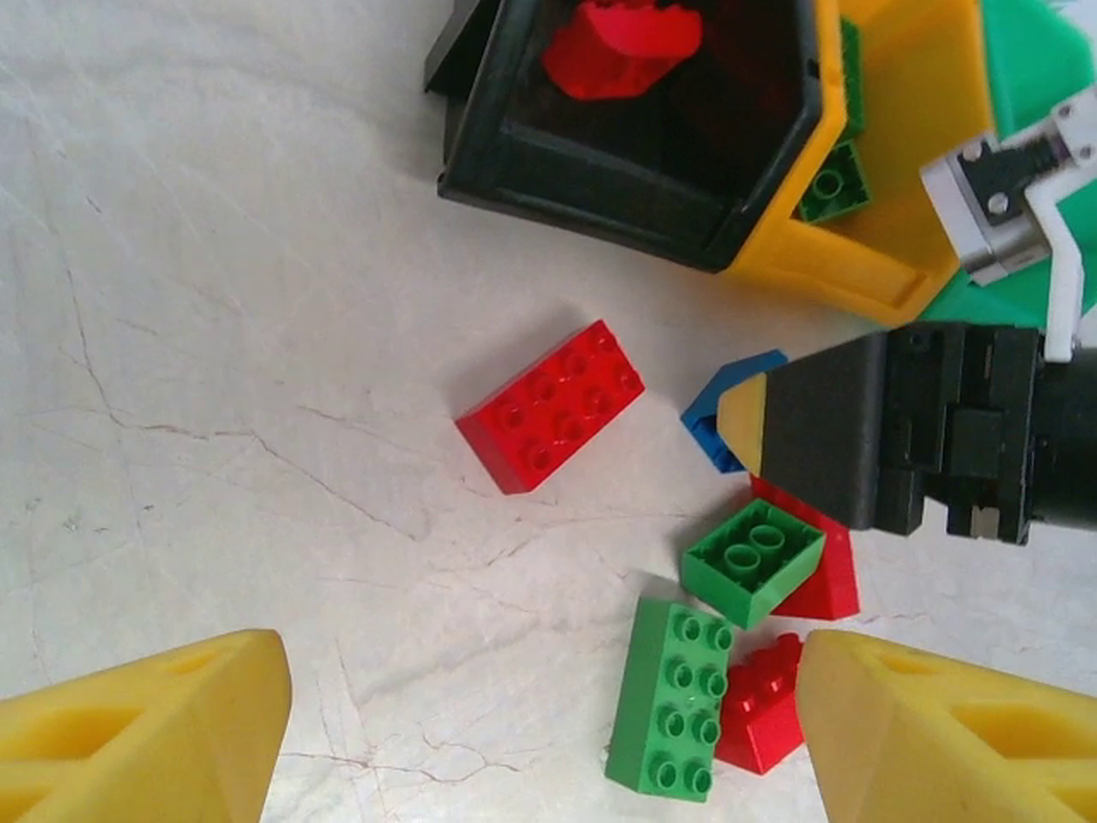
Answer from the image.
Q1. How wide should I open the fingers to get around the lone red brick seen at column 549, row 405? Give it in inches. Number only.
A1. 1.3

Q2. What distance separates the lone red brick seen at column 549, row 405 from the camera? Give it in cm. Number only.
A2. 22.4

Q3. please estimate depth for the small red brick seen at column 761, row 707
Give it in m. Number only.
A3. 0.241

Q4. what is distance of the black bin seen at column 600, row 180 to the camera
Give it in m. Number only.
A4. 0.227

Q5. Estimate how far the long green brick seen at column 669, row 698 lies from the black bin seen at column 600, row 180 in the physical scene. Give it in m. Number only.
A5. 0.179

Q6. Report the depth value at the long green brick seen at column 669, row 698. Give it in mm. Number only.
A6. 233

